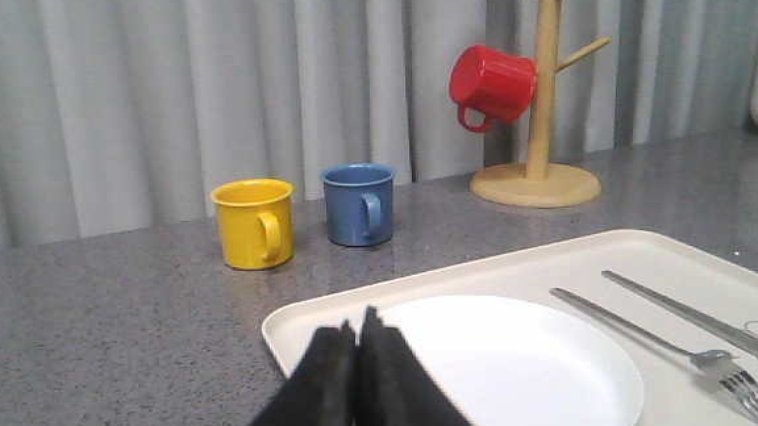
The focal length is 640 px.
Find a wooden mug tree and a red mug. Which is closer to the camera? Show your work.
Wooden mug tree: pixel (538, 183), depth ≈ 77.9 cm
Red mug: pixel (492, 83), depth ≈ 68.9 cm
Compare the depths: 68.9 < 77.9
Closer: red mug
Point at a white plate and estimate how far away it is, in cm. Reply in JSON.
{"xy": [550, 389], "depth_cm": 40.0}
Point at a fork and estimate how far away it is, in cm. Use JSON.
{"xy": [715, 363], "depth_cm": 42.2}
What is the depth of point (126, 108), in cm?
68.9
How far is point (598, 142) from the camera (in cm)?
93.5
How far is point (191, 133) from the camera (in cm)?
73.4
